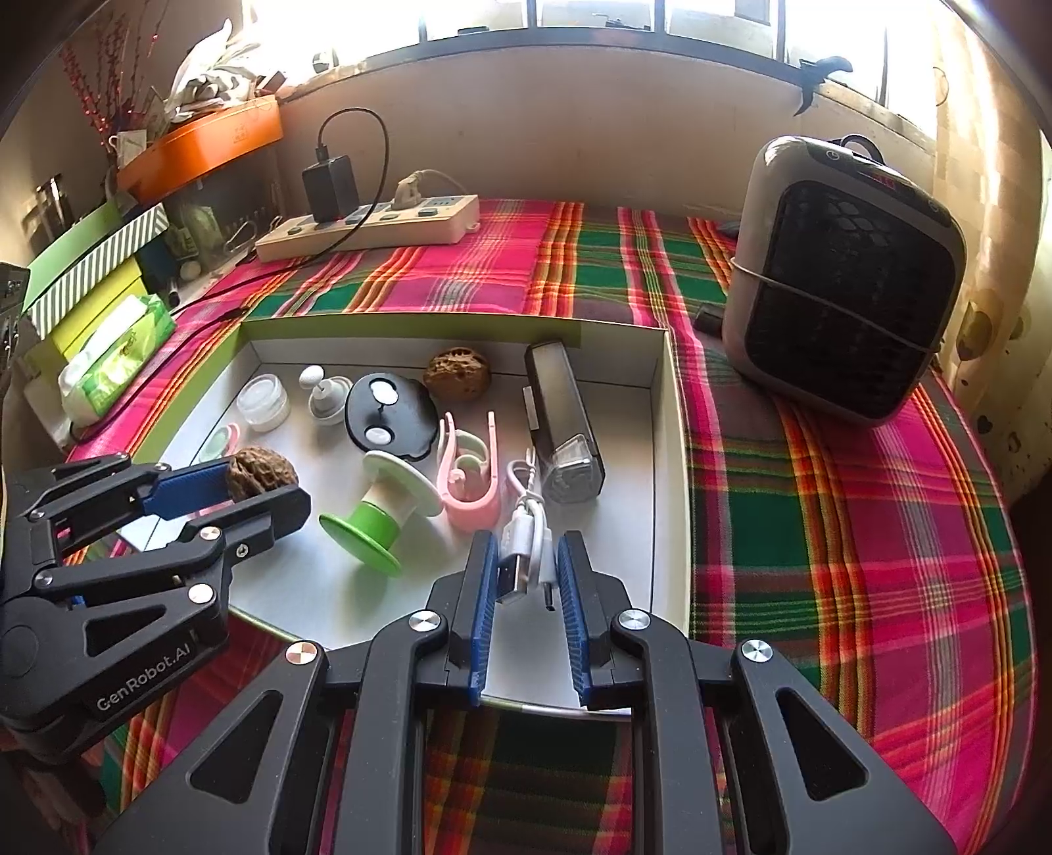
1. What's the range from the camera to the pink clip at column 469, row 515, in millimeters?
133 millimeters
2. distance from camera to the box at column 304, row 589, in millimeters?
129 millimeters
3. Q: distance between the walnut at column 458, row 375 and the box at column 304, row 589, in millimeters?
106 millimeters
